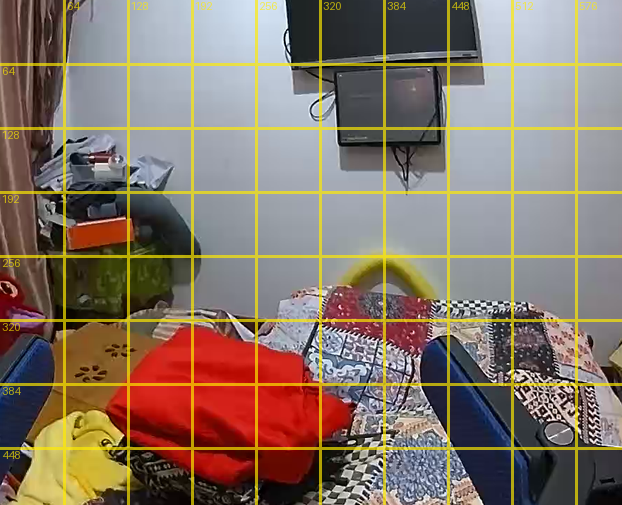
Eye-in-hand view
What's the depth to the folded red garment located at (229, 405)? 0.47 m
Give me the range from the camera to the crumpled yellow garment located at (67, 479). 0.47 m
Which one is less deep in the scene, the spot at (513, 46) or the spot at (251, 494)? the spot at (251, 494)
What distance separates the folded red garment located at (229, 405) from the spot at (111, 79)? 2.00 m
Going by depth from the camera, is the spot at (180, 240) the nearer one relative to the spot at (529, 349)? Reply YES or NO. NO
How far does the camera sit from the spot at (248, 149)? 1.78 m
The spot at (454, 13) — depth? 1.33 m
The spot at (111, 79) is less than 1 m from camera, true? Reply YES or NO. NO
